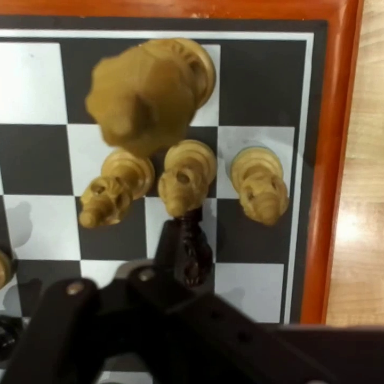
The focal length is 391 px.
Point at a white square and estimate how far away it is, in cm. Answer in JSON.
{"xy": [248, 298], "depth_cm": 23.7}
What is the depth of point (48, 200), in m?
0.222
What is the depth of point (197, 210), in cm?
20.8
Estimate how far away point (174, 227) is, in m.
0.145
